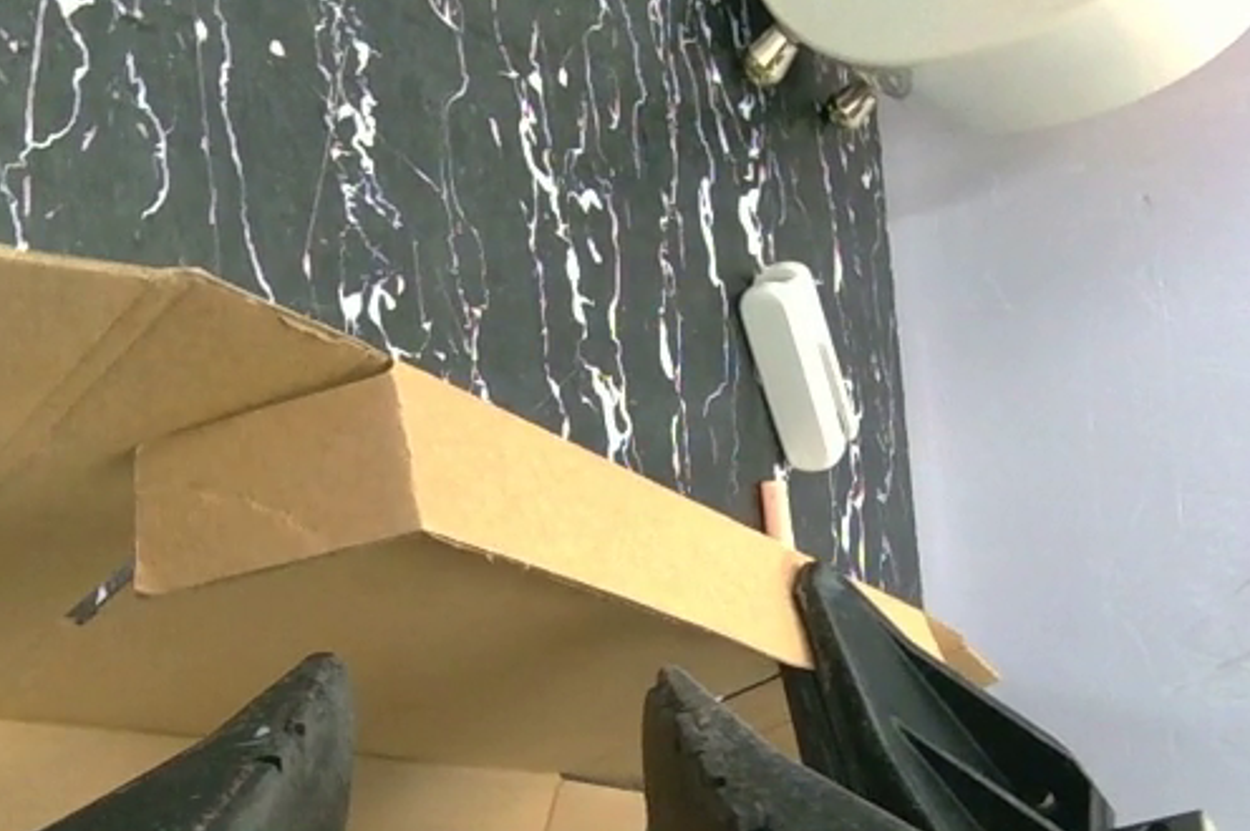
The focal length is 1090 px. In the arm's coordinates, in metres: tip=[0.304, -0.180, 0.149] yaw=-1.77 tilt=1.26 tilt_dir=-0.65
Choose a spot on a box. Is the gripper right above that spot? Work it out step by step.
Box: at (117, 492)
Going straight down, the gripper lands at: (40, 691)
Error right in the image ≈ -0.028 m (measured parallel to the ground, though from here the point appears right of the landing spot)
Error up in the image ≈ 0.027 m
Image right, in the arm's axes = (cos(yaw), sin(yaw)) = (cos(-1.77), sin(-1.77)) = (-0.198, -0.980)
Image up, in the arm's axes = (-sin(yaw), cos(yaw)) = (0.980, -0.198)
Move = error right × image right + error up × image up = -0.028 × (-0.198, -0.980) + 0.027 × (0.980, -0.198) = (0.032, 0.022) m
New position = tip + move = (0.304, -0.180) + (0.032, 0.022) = (0.336, -0.158) m
Length of the move = √(0.032² + 0.022²) = 0.039 m
Lined up (within 0.02 m)? 0.039 ≥ 0.02, so no
